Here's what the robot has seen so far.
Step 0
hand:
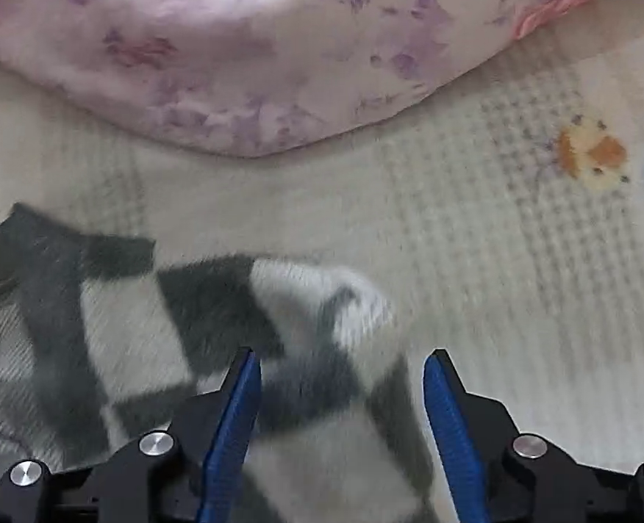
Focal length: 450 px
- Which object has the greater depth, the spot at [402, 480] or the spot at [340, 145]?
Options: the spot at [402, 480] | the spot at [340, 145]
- the spot at [340, 145]
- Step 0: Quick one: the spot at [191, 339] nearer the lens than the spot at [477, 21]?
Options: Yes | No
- No
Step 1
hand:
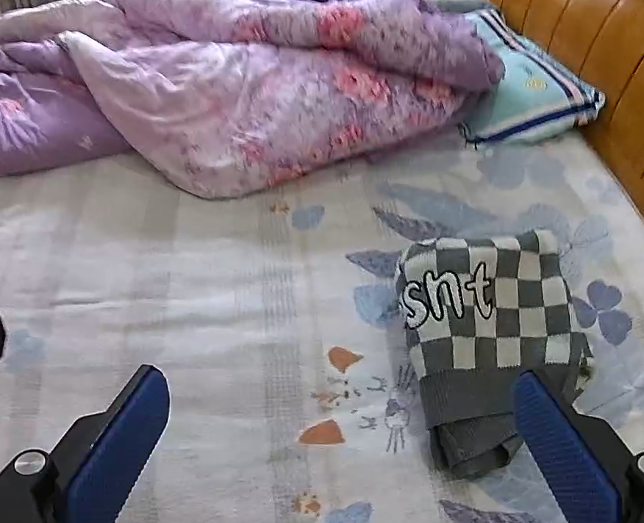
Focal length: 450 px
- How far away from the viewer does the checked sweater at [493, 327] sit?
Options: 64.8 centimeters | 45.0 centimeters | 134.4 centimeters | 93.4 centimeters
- 64.8 centimeters
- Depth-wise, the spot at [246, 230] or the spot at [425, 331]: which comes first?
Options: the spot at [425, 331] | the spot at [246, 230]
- the spot at [425, 331]
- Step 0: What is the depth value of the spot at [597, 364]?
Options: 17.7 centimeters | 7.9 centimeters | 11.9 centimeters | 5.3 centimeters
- 17.7 centimeters
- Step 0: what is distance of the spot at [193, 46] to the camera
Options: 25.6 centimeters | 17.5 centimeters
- 17.5 centimeters
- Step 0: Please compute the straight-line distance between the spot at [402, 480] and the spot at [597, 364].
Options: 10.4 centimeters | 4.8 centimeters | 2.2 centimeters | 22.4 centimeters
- 10.4 centimeters
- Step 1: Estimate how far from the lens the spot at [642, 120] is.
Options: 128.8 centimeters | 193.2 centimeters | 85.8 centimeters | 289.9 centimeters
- 85.8 centimeters
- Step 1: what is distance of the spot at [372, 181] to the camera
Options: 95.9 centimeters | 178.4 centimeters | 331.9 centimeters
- 95.9 centimeters
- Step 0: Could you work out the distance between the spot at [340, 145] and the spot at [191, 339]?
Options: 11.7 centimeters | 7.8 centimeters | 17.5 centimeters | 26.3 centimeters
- 11.7 centimeters
